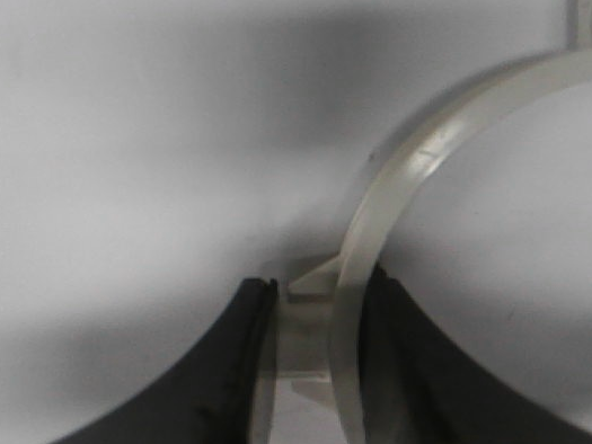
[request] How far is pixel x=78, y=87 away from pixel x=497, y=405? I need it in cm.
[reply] 10.4 centimeters
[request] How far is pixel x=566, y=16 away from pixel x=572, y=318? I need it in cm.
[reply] 7.3 centimeters
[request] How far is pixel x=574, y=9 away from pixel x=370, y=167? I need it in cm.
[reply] 5.9 centimeters
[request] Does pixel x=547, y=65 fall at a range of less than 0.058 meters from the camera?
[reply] No
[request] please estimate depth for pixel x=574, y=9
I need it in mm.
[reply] 123 millimeters
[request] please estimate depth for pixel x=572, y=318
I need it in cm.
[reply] 13.9 centimeters
